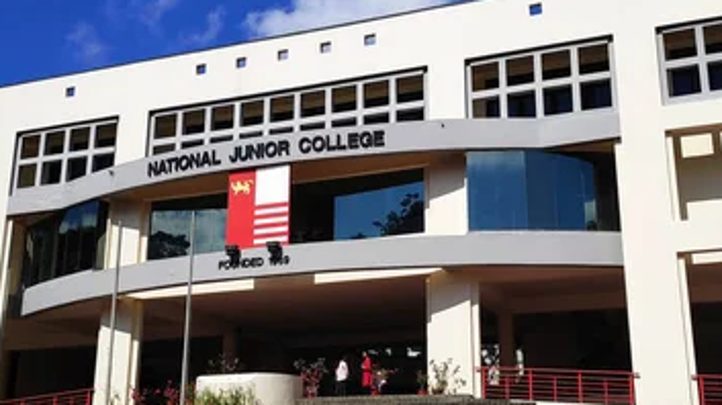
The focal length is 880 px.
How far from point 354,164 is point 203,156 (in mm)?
4156

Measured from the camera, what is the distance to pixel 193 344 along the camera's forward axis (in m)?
31.7

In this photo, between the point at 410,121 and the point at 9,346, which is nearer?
the point at 410,121

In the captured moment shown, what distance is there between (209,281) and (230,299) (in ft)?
6.02

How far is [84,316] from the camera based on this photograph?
27.6 metres

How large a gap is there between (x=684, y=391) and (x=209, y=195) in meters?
14.1

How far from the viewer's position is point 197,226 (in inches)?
1002

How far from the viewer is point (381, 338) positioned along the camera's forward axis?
29923 mm

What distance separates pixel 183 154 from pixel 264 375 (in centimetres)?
724

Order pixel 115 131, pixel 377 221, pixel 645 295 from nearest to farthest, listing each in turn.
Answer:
1. pixel 645 295
2. pixel 377 221
3. pixel 115 131

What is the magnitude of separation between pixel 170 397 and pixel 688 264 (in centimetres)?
1326

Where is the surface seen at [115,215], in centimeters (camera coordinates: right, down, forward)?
(-725, 41, 2637)

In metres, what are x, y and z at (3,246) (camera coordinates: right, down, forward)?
(-11.13, 1.39, 27.91)

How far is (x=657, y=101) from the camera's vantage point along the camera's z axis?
831 inches

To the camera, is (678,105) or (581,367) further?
(581,367)

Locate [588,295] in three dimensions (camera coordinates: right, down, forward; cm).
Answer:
(643, 263, 2448)

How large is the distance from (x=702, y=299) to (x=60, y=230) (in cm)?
1909

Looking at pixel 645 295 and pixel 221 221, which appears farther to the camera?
pixel 221 221

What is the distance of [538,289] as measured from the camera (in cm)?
2399

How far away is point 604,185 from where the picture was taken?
22.2m

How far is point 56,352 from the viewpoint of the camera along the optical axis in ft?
112

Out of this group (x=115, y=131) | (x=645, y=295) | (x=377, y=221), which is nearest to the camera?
(x=645, y=295)

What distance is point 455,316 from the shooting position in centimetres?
2132
